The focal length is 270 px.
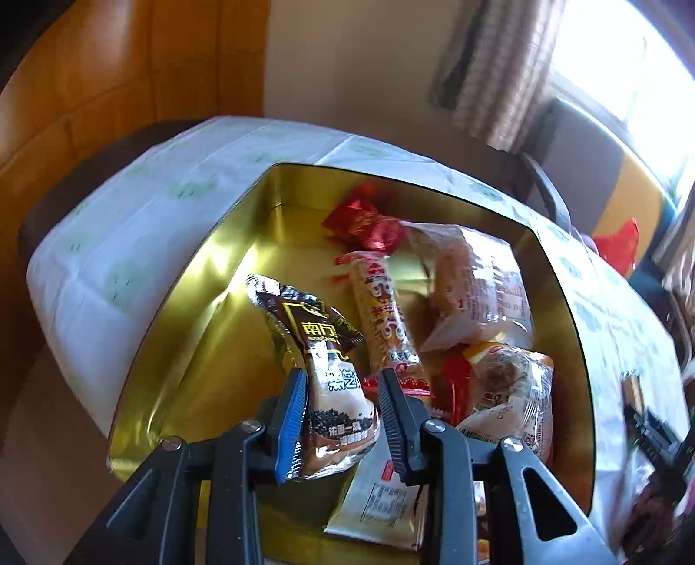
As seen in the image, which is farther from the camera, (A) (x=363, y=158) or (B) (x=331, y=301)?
(A) (x=363, y=158)

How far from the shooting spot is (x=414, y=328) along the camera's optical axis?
19.7 cm

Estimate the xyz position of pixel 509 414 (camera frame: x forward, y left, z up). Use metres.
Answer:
(0.117, -0.092, -0.061)

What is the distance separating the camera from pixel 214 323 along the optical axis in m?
0.179

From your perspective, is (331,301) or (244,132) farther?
(244,132)

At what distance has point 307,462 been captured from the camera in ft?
0.295

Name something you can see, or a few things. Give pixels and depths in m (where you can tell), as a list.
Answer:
- printed label (382,500): 0.115 m
- brown sesame snack packet (324,370)
- red wrapped sweet (369,222): 0.223 m
- clear wrapper (508,391)
- gold tin (183,348): 0.150 m
- long orange-and-white bar (382,313): 0.167 m

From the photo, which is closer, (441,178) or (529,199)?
(441,178)

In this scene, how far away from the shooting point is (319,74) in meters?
1.027

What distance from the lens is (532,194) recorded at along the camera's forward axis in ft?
2.586

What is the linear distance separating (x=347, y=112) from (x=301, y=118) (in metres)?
0.298

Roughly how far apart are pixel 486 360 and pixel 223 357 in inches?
6.76

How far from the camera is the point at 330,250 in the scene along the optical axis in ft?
0.775

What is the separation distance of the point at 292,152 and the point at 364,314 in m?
0.313

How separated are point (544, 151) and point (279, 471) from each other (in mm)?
1227

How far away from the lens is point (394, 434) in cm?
8.1

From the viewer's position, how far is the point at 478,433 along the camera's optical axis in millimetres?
120

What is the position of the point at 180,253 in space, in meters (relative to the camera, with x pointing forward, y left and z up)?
(0.219, 0.154, 0.048)
